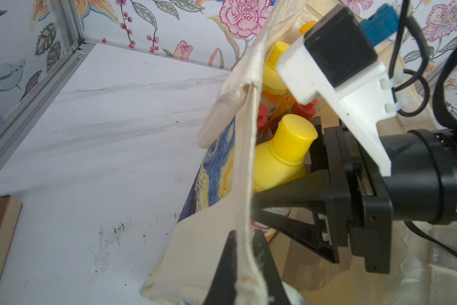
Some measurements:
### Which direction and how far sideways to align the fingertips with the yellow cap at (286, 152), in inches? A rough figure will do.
Right by 1 inch.

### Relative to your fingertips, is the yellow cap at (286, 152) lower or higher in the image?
In the image, the yellow cap at (286, 152) appears higher than the fingertips.

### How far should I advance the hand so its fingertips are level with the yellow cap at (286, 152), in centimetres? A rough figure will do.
6 centimetres.

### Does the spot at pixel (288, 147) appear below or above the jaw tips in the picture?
In the picture, the spot at pixel (288, 147) is above the jaw tips.

